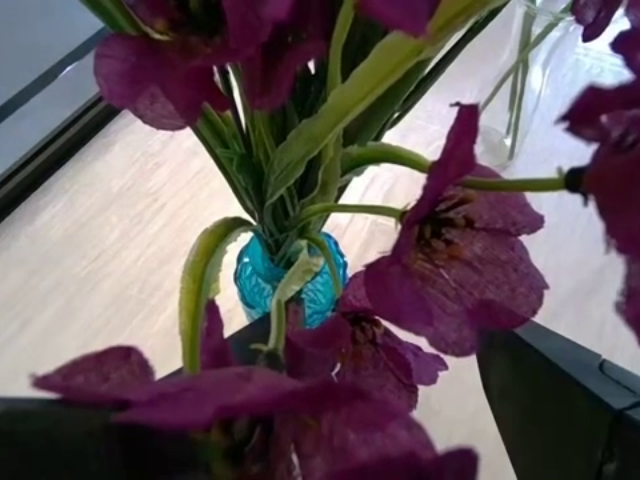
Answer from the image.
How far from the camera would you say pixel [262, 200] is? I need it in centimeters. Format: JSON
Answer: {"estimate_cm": 11.2}
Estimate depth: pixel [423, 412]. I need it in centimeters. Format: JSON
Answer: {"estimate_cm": 27.9}
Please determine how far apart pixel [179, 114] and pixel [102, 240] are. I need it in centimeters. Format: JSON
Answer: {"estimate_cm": 30.4}
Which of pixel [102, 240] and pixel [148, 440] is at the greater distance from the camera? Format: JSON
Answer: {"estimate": "pixel [102, 240]"}
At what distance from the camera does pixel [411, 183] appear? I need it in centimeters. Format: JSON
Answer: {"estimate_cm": 37.7}
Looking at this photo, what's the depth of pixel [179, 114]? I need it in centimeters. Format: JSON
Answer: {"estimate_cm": 7.8}
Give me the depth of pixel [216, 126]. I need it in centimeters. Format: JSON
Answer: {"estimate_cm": 9.1}
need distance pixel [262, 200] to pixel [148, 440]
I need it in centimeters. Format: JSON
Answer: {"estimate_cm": 7.5}
